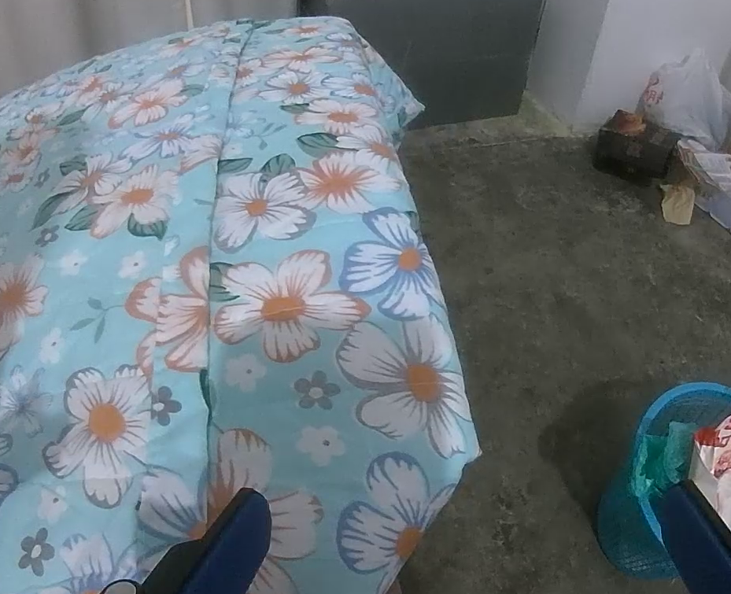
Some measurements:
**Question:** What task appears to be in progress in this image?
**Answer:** Possibly making or tidying a bed

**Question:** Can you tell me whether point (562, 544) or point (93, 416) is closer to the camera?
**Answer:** point (93, 416)

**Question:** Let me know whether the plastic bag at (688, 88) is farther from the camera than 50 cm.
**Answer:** yes

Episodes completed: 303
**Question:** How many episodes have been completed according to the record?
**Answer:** A total of 303 episodes have been completed.

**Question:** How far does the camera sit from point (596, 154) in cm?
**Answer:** 118.6 cm

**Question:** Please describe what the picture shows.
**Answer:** The picture shows a light blue floral cover spread over what appears to be a bed, beside a dark grey floor with a blue basket holding waste or packaging at the lower right and a white plastic bag and other items near the wall, while two dark gripper fingers are visible at the bottom edge.

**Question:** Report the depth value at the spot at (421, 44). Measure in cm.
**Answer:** 107.8 cm

